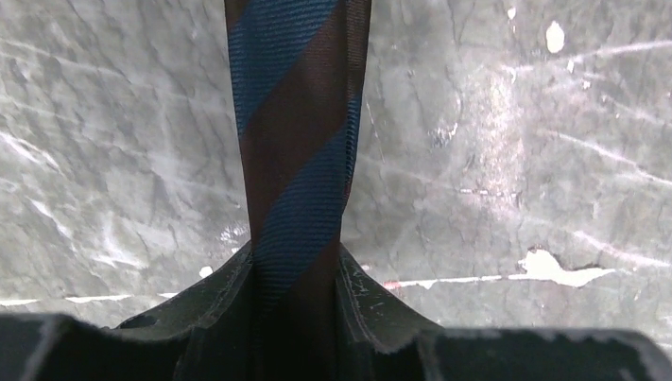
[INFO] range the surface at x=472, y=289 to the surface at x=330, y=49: 105 millimeters
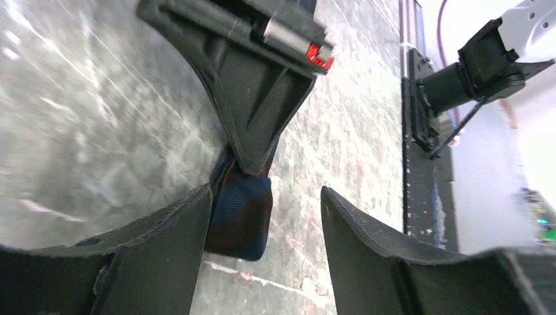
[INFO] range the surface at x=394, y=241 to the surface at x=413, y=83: 437 millimeters
